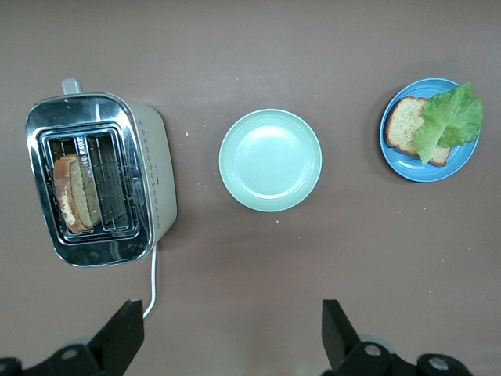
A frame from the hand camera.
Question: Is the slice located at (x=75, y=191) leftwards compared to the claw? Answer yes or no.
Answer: yes

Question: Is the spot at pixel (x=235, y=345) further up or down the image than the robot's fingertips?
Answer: down

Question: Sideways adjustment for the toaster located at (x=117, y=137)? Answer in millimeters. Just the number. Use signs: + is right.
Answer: -176

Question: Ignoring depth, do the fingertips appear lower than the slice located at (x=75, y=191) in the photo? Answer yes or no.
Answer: yes

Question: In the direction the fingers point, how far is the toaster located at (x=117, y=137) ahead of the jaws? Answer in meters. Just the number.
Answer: 0.262

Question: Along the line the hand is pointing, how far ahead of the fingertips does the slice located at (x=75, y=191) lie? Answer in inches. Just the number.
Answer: 9.2

